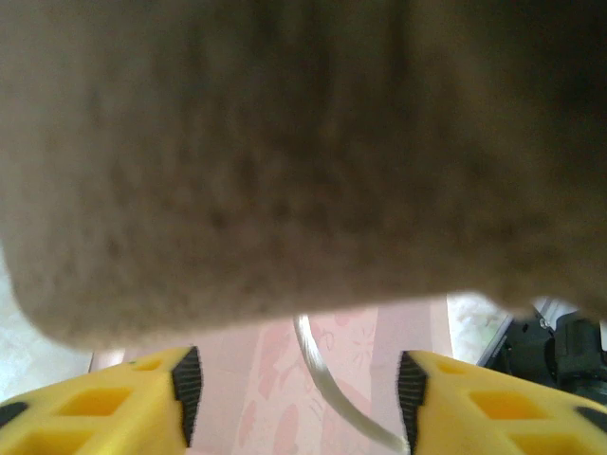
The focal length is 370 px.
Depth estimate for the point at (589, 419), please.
61 mm
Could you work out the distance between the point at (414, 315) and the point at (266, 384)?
207 mm
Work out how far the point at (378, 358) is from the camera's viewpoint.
420 mm
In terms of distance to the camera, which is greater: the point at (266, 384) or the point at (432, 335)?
the point at (432, 335)
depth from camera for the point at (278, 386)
368 mm
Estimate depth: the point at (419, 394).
84 mm
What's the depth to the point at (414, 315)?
461 mm
